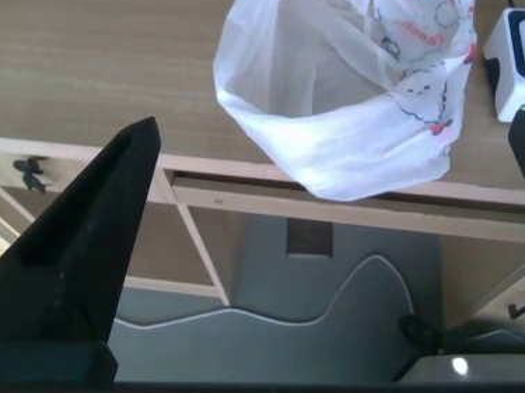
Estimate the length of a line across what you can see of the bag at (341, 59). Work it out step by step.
Physical span ≈ 25.0 cm
Opposite edges: (222, 36), (465, 83)
Span in pixels = sqrt((465 - 222)^2 + (83 - 36)^2) = 248 px
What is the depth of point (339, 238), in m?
1.168
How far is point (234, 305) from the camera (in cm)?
107.7
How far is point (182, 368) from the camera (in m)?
1.006
